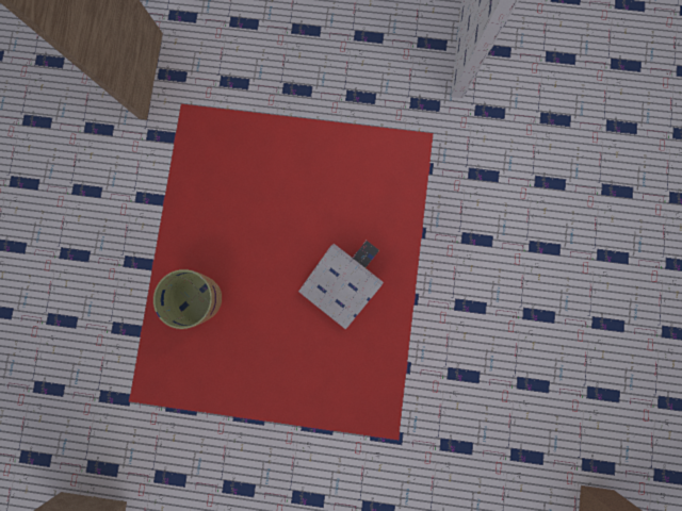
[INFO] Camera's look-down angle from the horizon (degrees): 84
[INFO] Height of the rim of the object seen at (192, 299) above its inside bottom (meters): 0.106
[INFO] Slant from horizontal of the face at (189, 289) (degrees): 1
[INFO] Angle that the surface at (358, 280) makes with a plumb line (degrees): 63
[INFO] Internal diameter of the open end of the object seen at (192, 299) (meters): 0.133
